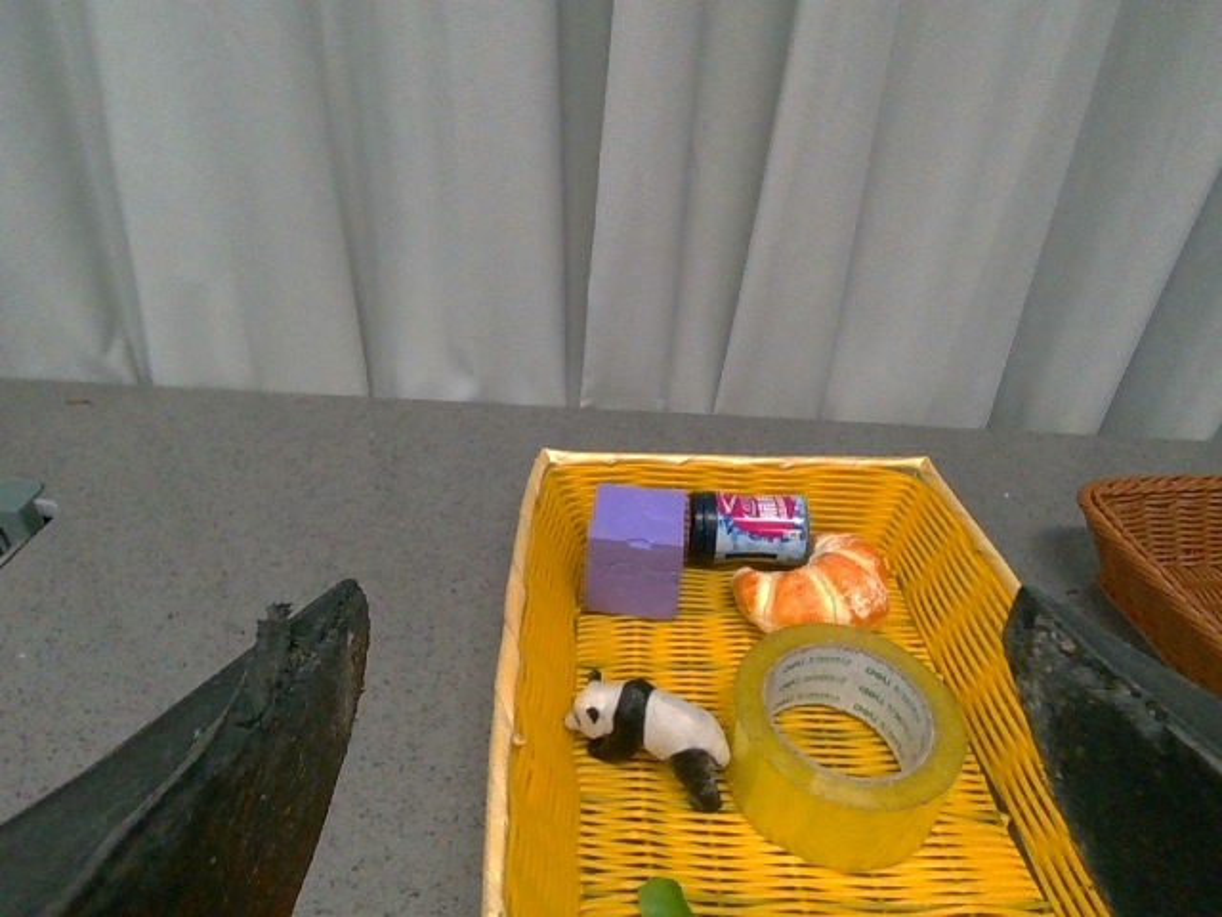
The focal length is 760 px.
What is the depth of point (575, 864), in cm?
33.8
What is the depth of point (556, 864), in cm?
31.8
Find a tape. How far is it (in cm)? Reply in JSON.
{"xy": [846, 822], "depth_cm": 32.9}
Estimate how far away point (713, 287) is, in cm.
65.5
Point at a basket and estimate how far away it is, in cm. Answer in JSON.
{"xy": [583, 830], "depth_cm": 35.7}
